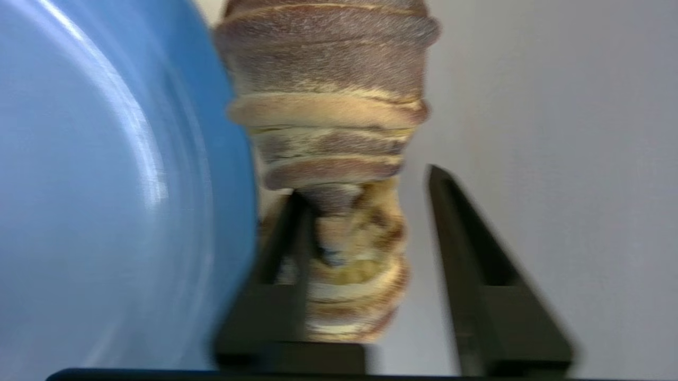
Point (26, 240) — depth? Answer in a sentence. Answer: The z-distance from the camera to point (26, 240) is 111 millimeters.
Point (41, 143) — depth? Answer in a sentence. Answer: The z-distance from the camera to point (41, 143) is 111 millimeters.
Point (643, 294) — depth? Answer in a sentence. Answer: The z-distance from the camera to point (643, 294) is 387 millimeters.
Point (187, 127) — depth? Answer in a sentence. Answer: The z-distance from the camera to point (187, 127) is 134 millimeters.
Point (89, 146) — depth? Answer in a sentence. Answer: The z-distance from the camera to point (89, 146) is 119 millimeters.
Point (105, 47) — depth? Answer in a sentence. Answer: The z-distance from the camera to point (105, 47) is 119 millimeters.
